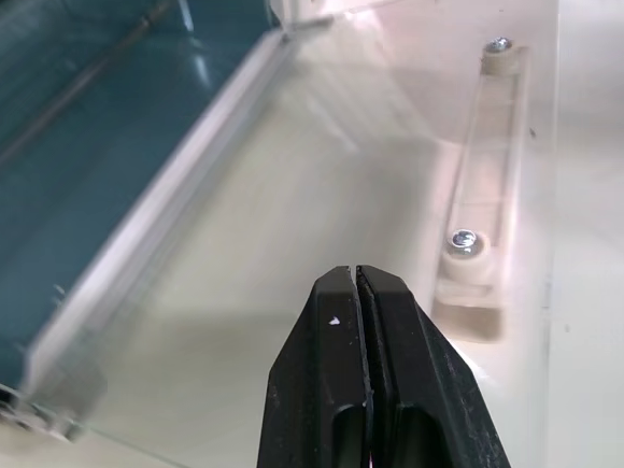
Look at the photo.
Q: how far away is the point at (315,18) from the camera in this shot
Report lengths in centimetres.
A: about 28.1 cm
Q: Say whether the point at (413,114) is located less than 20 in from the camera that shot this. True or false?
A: true
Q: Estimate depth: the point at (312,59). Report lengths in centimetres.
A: about 29.1 cm
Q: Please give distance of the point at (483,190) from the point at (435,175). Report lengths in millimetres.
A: about 26 mm
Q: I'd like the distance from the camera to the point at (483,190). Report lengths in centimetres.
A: about 21.6 cm
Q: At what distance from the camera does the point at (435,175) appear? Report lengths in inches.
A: about 8.8 in
